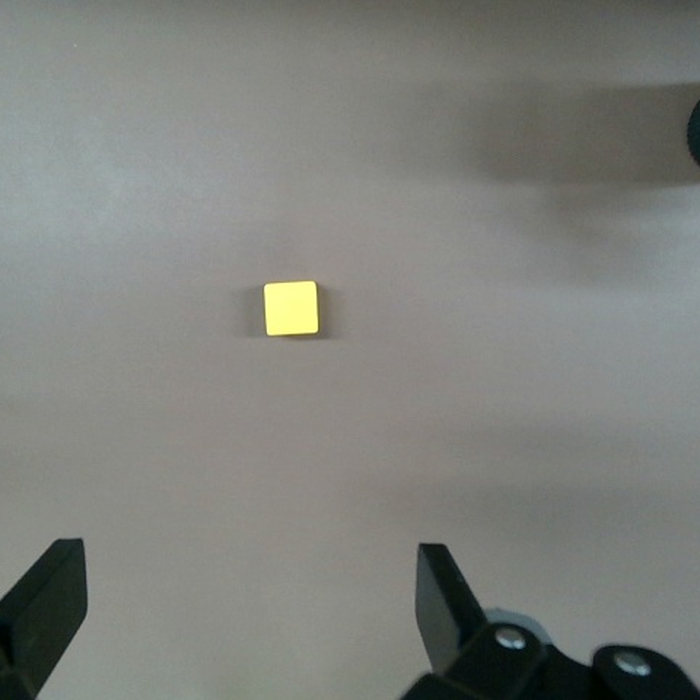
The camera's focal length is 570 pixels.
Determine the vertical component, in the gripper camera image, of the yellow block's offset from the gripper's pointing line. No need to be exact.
0.06 meters up.
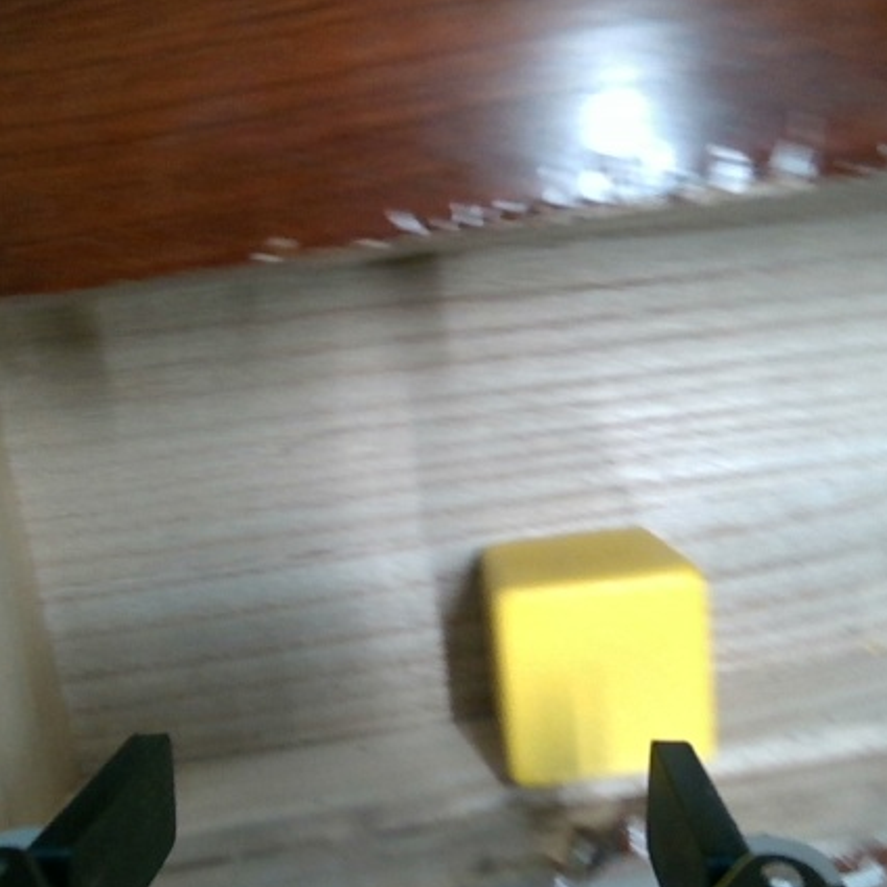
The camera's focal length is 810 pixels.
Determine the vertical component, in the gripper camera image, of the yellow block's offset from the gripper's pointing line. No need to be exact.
0.02 meters up.
